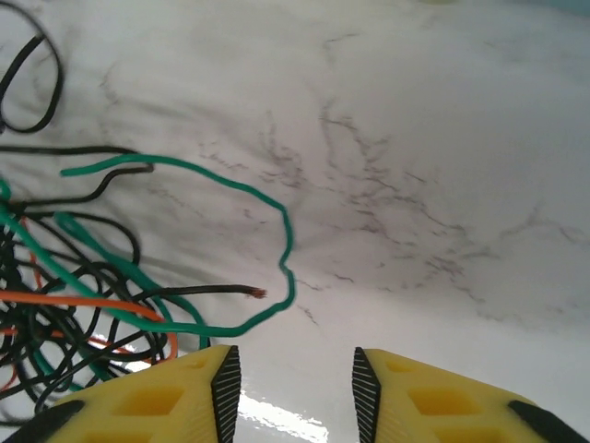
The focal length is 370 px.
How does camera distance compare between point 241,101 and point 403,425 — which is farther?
point 241,101

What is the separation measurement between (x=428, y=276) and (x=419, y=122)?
0.062 meters

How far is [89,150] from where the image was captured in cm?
16.5

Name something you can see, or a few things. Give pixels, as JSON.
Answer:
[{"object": "green strand", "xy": [289, 231]}]

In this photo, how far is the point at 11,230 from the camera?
165 mm

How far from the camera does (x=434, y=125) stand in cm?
14.6

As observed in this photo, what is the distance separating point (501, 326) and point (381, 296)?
0.048 meters

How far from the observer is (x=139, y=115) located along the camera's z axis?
0.162 m

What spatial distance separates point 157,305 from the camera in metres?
0.158

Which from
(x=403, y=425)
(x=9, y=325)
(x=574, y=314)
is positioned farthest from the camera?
(x=9, y=325)

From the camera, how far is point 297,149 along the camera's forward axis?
0.153 m

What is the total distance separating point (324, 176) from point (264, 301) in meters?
0.059

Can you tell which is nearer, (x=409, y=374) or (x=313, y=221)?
(x=409, y=374)

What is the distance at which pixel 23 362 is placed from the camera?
0.169 meters

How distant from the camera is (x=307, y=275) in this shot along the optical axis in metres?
0.153

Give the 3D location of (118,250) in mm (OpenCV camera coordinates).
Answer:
(-80, 12, 164)

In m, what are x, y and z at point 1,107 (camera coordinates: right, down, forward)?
(-0.139, -0.055, 0.170)

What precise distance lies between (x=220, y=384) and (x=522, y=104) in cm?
14.7
